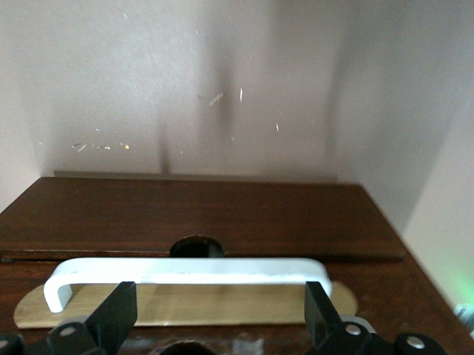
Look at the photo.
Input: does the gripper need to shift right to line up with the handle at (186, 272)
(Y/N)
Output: N.
